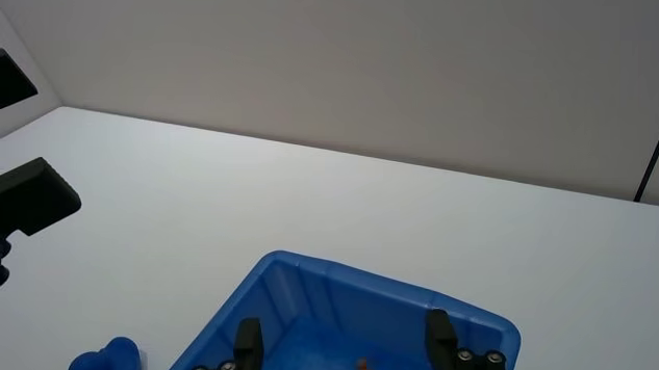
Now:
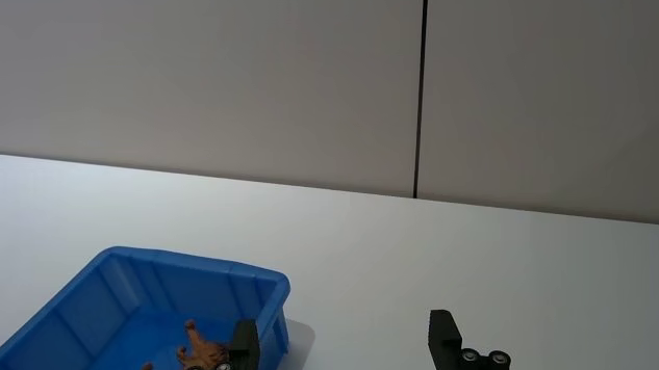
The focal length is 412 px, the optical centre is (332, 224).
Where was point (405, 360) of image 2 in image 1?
out of view
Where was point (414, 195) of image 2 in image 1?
[638, 197]
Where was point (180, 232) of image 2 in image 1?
[333, 223]
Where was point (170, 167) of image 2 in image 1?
[314, 142]
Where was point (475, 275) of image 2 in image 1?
out of view
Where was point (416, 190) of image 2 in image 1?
[642, 192]
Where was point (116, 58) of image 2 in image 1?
[269, 16]
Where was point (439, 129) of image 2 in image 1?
out of view
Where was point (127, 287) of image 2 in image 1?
[288, 296]
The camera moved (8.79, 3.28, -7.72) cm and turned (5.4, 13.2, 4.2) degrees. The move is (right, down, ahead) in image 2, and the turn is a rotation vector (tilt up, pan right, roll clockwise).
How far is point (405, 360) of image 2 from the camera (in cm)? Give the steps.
In image 1: out of view, so can't triangulate
Depth ≈ 33.1 cm
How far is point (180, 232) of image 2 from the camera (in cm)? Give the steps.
In image 1: (333, 223)
Lens distortion: small
Without the rotation = (333, 223) rotated by (-5.4, -13.2, -4.2) degrees = (238, 266)
Shift in x = 238 - 180 = 58 px
Pixels from centre = 238 - 332 = -94 px
Depth = (focal length * move right - pixels from centre * move ahead) / shift = (412 * 8.79 - (-94) * (-7.72)) / 58 = (3621.48 - 725.68) / 58 = 2895.8 / 58 = 49.9 cm
